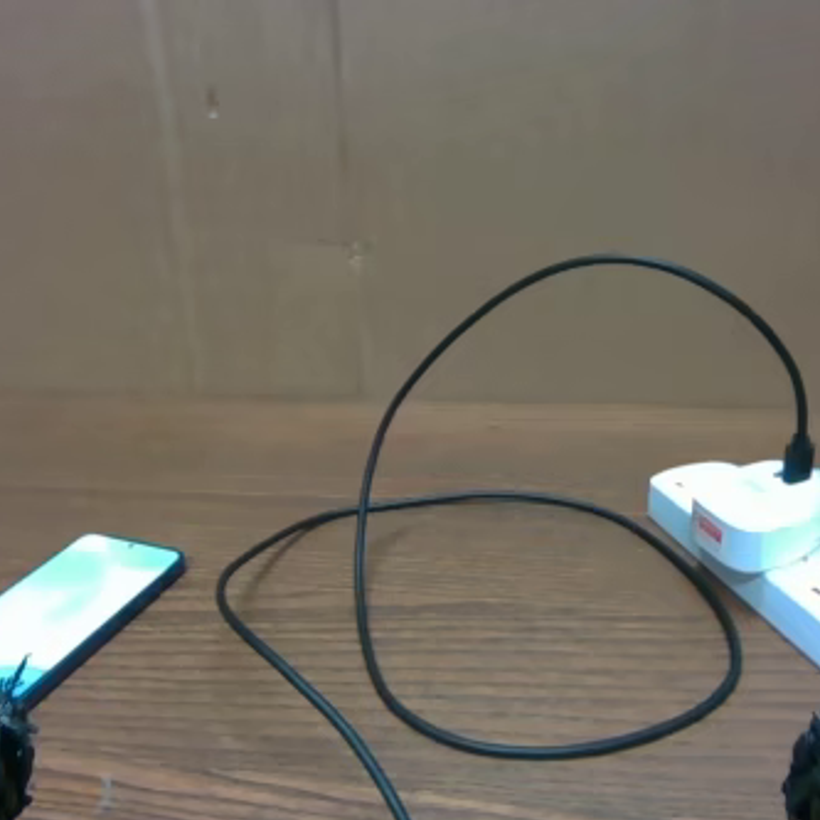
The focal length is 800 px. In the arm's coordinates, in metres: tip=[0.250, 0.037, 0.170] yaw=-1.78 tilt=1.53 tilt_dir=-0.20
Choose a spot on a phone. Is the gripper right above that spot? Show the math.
Phone: at (67, 606)
Going straight down, the gripper lands: below the image
Offset right in the image ≈ -0.195 m
Offset up in the image ≈ 0.253 m
Image right, in the arm's axes = (cos(yaw), sin(yaw)) = (cos(-1.78), sin(-1.78)) = (-0.208, -0.978)
Image up, in the arm's axes = (-sin(yaw), cos(yaw)) = (0.978, -0.208)
Move = offset right × image right + offset up × image up = -0.195 × (-0.208, -0.978) + 0.253 × (0.978, -0.208) = (0.288, 0.138) m
Target = tip + move = (0.250, 0.037) + (0.288, 0.138) = (0.538, 0.175) m
Length of the move = √(0.288² + 0.138²) = 0.319 m
Lined up (within 0.02 m)? 0.319 ≥ 0.02, so no
